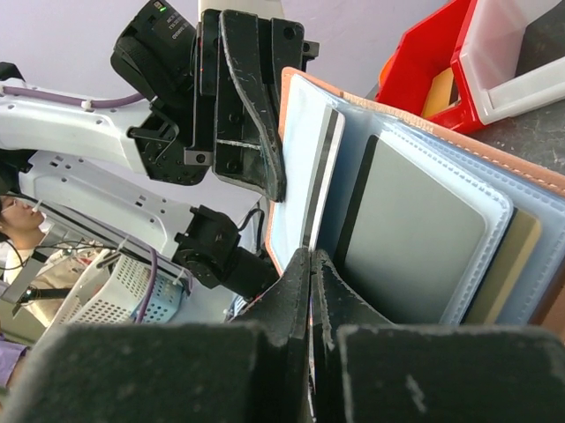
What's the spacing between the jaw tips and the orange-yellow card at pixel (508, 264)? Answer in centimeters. Approx. 8.2 cm
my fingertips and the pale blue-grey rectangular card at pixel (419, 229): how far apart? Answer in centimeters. Approx. 5.7 cm
